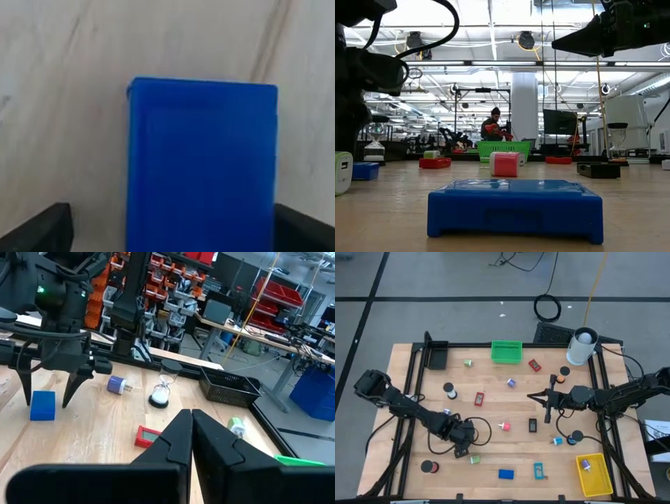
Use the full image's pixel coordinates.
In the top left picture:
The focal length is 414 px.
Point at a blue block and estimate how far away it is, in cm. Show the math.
Position in the image: (200, 207)
Opposite edges: (126, 207), (273, 212)
Span in the image = √((273 − 126)² + (212 − 207)²) = 147 px
Physical span ≈ 3.3 cm
Depth = focal length × physical span / span in the image = 414 × 3.3 / 147 = 9.3 cm
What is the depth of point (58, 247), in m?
0.09
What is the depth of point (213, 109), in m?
0.09
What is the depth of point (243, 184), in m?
0.09
